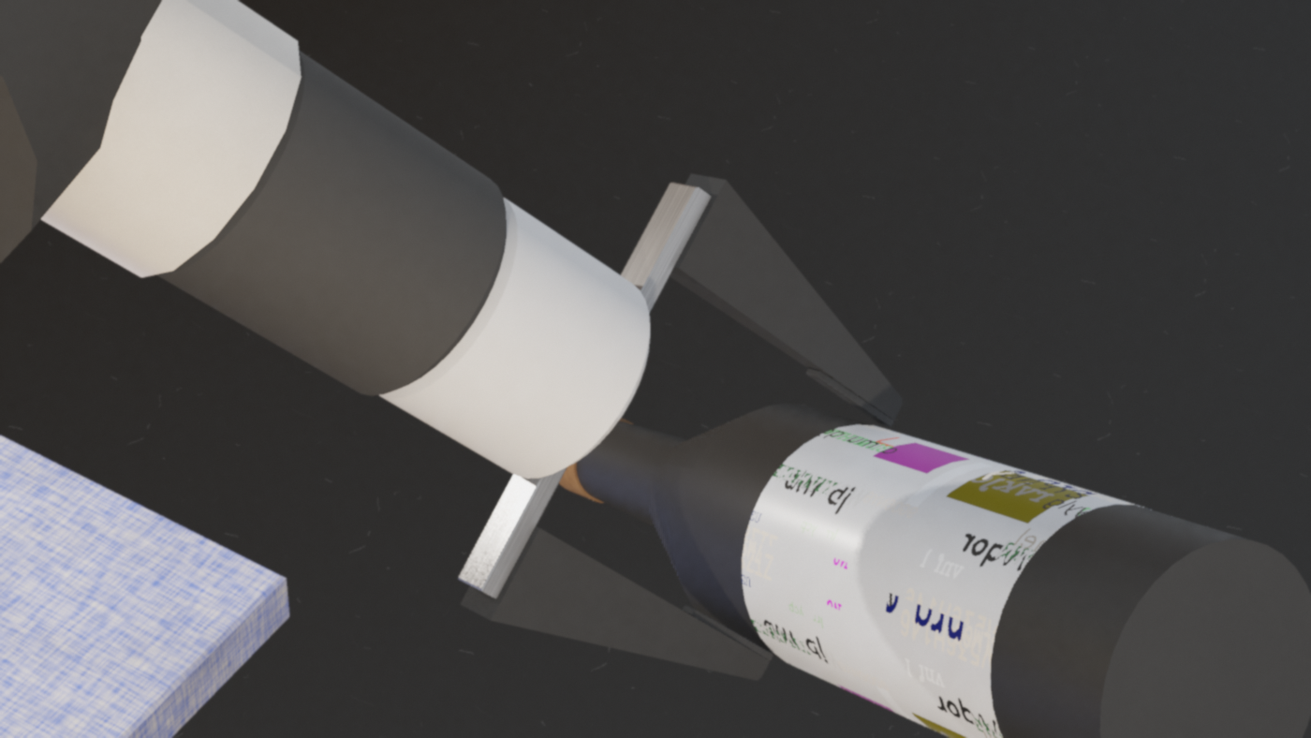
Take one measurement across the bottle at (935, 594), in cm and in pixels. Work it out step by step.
True size ≈ 7.4 cm
Edges: (899, 714), (977, 457)
Size in the image = √((977 - 899)² + (714 - 457)²) = 269 px
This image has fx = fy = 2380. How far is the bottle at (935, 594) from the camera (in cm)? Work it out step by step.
Depth = focal length × true size / size in the image = 2380 × 7.4 / 269 = 65.5 cm
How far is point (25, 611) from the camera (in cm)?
105.9
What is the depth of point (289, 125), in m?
0.560
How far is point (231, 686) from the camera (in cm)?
204.4
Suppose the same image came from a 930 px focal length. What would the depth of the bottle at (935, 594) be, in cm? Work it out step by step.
Depth = focal length × true size / size in the image = 930 × 7.4 / 269 = 25.6 cm
